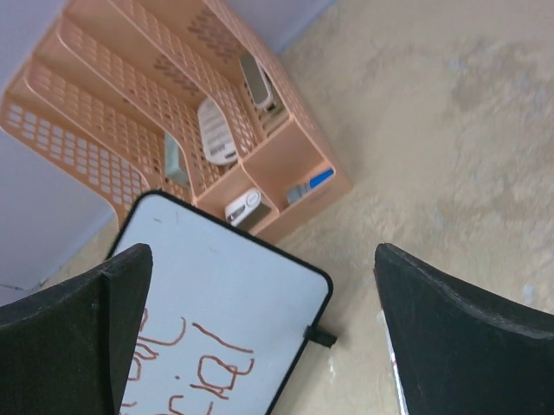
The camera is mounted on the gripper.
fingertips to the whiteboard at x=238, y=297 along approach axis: 81 mm
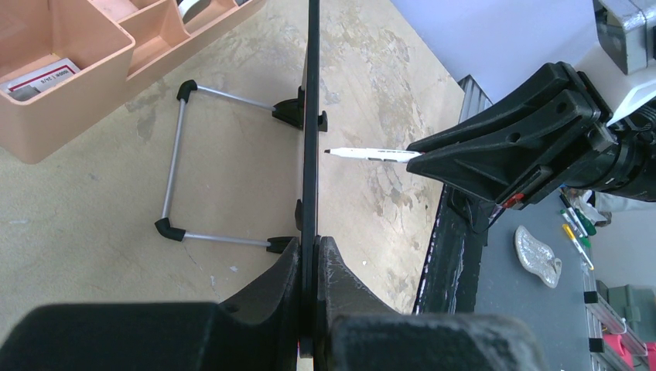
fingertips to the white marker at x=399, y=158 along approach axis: 125 mm
